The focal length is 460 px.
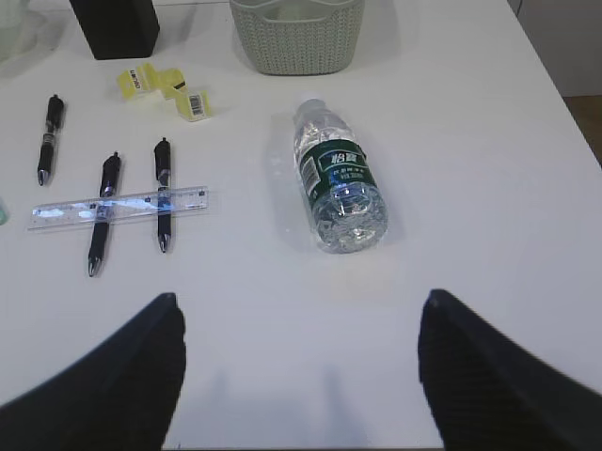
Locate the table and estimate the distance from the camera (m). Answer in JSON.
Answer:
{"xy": [471, 141], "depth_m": 0.469}

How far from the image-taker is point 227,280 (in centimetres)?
38.3

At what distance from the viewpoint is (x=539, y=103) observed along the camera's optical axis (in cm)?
49.7

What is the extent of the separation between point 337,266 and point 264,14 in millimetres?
280

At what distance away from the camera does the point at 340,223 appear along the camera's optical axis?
0.356 meters

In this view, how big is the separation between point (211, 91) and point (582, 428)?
533 millimetres

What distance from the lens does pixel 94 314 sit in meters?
0.369

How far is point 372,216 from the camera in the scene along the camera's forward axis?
35.7 cm

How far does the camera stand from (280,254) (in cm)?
39.6

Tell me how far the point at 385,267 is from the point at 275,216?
0.361 feet

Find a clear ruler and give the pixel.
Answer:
(119, 205)

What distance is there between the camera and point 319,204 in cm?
36.9

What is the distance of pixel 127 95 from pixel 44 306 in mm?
267

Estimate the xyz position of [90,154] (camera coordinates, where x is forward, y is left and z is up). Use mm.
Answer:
(487, 222, 56)

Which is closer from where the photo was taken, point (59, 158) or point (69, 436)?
point (69, 436)

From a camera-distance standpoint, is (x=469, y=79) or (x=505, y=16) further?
(x=505, y=16)

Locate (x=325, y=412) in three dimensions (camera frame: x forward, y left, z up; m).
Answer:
(0.314, -0.016, -0.138)

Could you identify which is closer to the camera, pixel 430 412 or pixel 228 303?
pixel 430 412

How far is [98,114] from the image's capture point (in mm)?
531

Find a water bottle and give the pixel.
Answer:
(340, 186)
